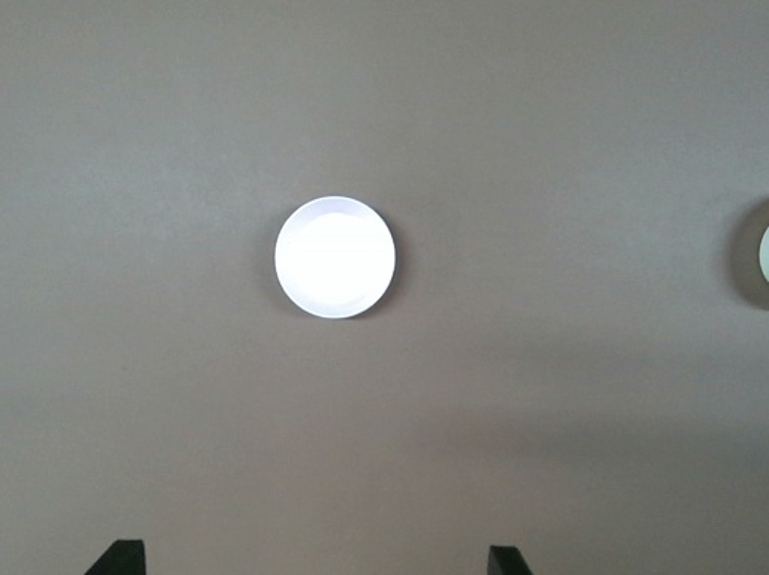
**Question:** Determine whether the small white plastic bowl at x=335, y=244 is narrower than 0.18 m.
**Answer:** Yes

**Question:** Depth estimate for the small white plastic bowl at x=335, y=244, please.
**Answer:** 610 mm

